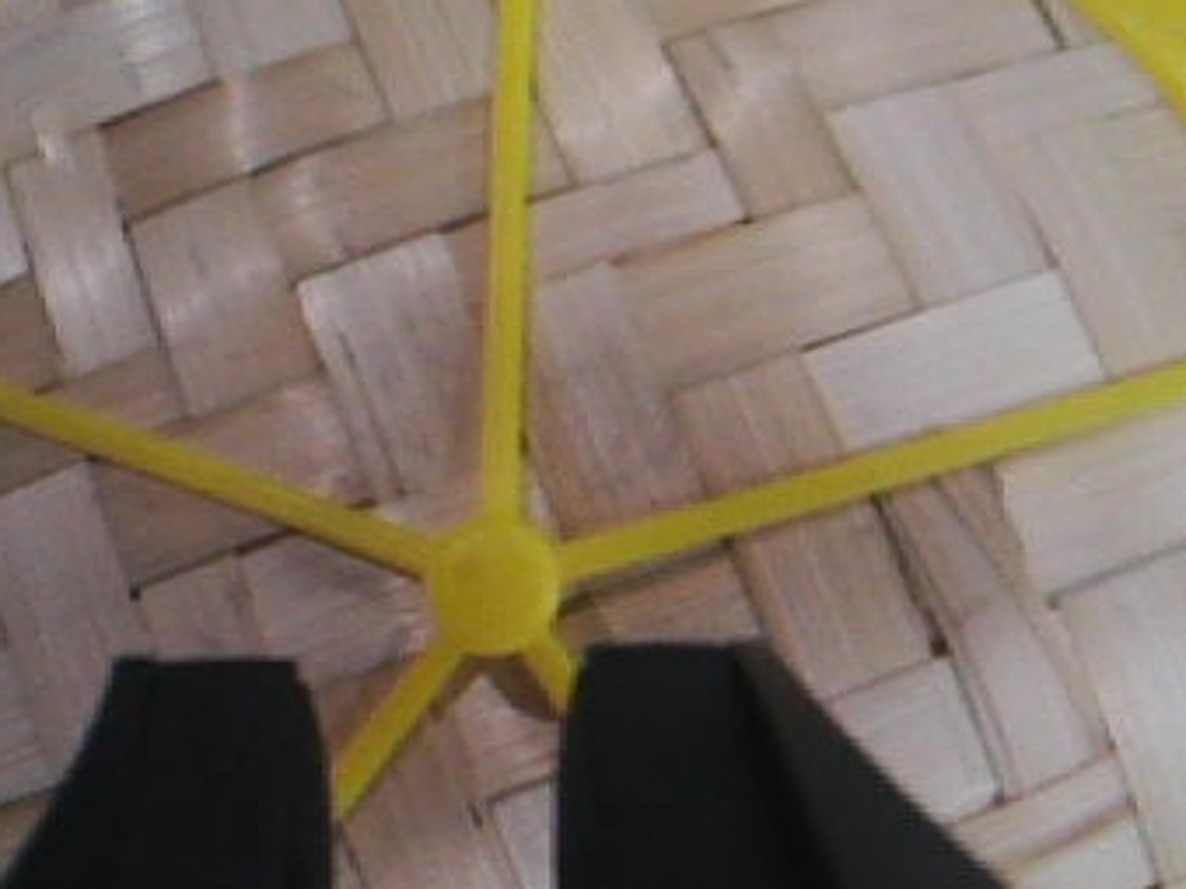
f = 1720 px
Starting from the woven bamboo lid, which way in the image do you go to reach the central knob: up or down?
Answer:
Down
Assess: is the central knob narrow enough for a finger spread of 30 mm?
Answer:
Yes
